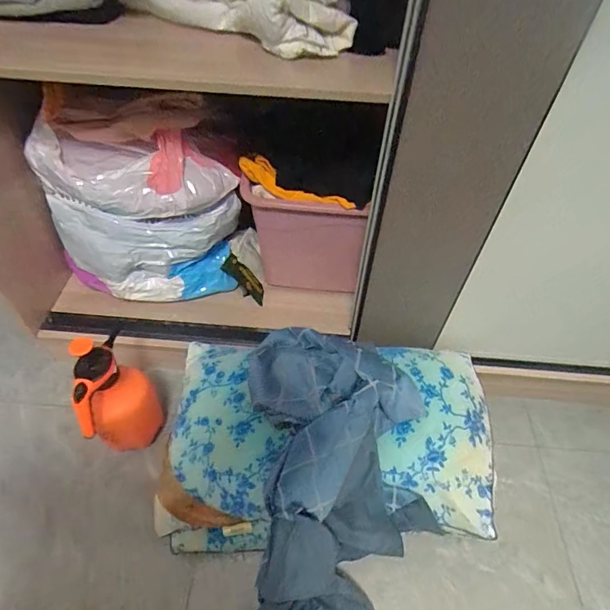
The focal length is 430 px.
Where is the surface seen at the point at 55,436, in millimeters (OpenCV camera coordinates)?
(-621, 327, 1060)

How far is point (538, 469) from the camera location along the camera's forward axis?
3.463ft

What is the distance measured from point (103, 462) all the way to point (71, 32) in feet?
3.037

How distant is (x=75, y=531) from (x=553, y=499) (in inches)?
44.45

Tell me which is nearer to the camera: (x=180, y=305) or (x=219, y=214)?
(x=219, y=214)

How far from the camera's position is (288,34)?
671 mm

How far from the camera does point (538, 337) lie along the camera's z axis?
1.122 metres

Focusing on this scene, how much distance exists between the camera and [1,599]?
904 millimetres

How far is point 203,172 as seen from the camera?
3.251ft

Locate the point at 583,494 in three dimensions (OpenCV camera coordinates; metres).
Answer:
(0.673, 0.458, 1.035)

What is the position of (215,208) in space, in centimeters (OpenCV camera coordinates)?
(-21.3, -22.9, 103.0)

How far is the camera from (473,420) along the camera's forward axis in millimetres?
870

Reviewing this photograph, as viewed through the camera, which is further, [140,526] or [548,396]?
[548,396]

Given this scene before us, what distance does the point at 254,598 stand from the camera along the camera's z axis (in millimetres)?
843

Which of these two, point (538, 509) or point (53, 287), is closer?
point (538, 509)

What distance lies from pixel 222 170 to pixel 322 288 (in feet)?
1.337

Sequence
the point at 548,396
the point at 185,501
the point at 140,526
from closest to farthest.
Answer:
the point at 185,501
the point at 140,526
the point at 548,396

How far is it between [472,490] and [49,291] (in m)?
1.217

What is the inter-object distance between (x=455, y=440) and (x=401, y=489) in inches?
5.78

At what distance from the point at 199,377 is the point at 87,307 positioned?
1.682 feet

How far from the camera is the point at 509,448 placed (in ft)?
3.496

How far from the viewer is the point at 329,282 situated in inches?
46.96

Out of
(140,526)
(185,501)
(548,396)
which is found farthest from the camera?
(548,396)
